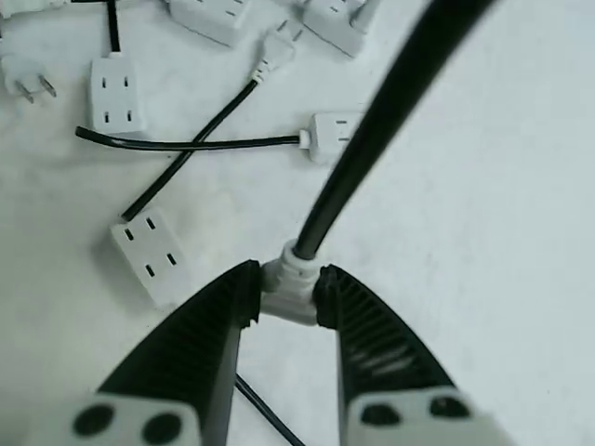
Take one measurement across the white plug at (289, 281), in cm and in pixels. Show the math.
Real size ~ 1.6 cm
Endpoints: (263, 279), (315, 283)
Size in pixels = sqrt((315 - 263)**2 + (283 - 279)**2) = 52 px
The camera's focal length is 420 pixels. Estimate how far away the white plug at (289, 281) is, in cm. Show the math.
Distance = focal length * real size / size in pixels = 420 * 1.6 / 52 = 12.9 cm
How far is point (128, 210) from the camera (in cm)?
23.3
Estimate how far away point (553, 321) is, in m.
0.269
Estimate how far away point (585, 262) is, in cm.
28.7
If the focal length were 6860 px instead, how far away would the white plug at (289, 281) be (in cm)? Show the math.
Distance = focal length * real size / size in pixels = 6860 * 1.6 / 52 = 211.1 cm
